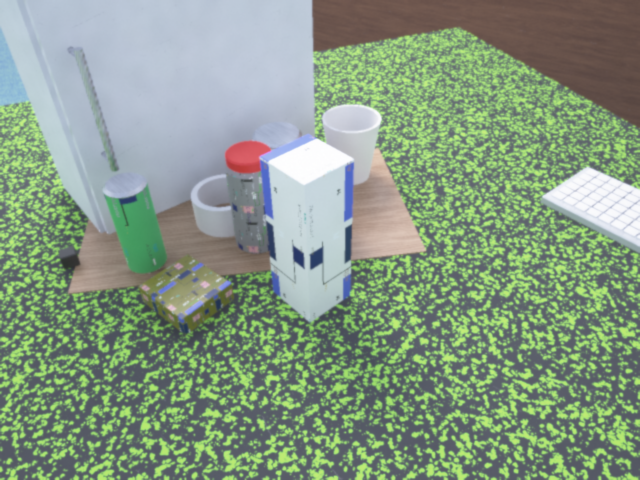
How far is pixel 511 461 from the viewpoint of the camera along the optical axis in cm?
52.4

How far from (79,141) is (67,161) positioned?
0.278 ft

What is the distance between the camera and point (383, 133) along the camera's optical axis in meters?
1.017

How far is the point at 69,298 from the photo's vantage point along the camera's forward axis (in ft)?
2.301

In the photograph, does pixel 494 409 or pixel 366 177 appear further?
pixel 366 177

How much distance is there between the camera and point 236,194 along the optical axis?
69.1cm

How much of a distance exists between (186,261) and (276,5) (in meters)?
0.392

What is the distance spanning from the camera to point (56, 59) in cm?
62.8

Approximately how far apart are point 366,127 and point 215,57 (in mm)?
266

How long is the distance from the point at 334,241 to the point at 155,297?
0.760 ft

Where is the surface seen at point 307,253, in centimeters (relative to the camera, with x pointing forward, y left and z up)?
(58.9, 1.4, -1.5)

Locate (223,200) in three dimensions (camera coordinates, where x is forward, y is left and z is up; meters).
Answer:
(0.848, 0.152, 0.062)

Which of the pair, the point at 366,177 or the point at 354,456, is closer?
the point at 354,456

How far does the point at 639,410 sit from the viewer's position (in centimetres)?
56.4

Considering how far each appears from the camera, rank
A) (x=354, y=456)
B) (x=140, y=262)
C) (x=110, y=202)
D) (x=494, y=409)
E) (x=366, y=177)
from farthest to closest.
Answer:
(x=366, y=177) > (x=140, y=262) > (x=110, y=202) > (x=494, y=409) > (x=354, y=456)

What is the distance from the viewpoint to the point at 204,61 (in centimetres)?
75.1

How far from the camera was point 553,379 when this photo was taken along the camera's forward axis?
0.595m
